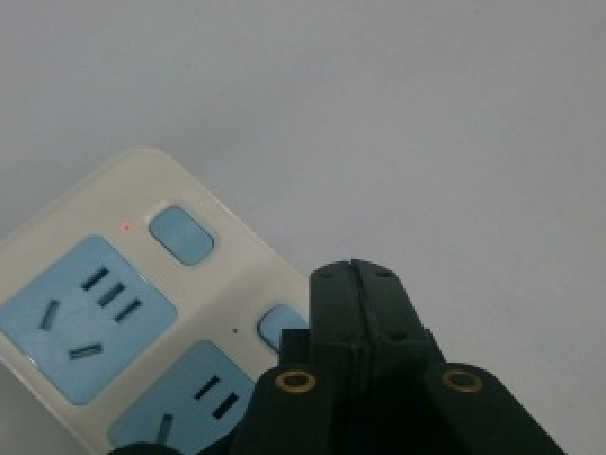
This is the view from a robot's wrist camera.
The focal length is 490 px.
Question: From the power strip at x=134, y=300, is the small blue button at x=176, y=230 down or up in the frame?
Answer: up

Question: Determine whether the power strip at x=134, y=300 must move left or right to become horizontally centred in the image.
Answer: right

